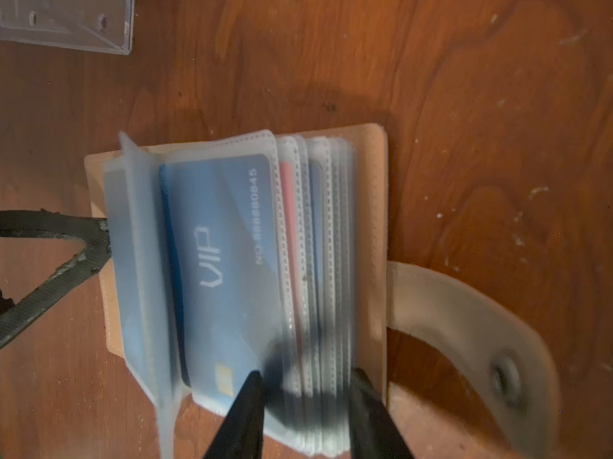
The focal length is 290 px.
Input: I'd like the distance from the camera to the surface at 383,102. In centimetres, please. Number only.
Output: 8.8
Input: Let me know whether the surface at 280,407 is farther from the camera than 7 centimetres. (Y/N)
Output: Y
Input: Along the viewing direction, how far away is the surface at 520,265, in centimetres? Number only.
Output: 8.0
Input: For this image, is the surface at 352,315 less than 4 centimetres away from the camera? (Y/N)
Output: N
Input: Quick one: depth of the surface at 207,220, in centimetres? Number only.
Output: 9.2
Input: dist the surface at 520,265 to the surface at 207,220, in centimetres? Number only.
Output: 9.3
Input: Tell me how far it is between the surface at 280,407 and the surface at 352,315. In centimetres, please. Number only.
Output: 3.5
